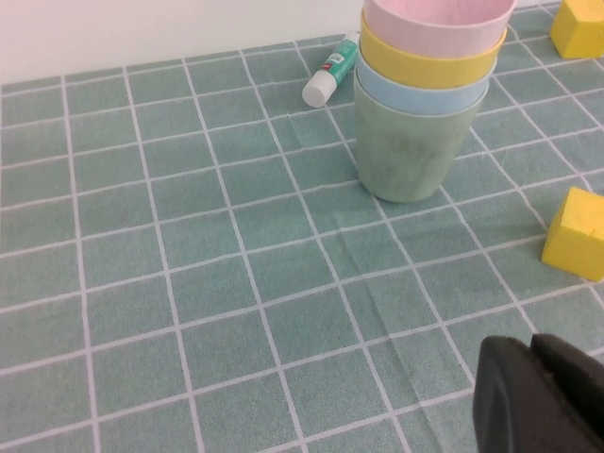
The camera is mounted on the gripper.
The range from the camera to pixel (171,430) is 0.287 metres.
Of pixel (159,97) and pixel (387,290), the shallower in depth is pixel (387,290).
From where the picture was taken, pixel (378,86) is about 0.317 metres away.
The camera is separated from pixel (335,195) by 0.395 metres.
The segment joining pixel (116,117) and pixel (335,195) has a length of 0.185 metres.
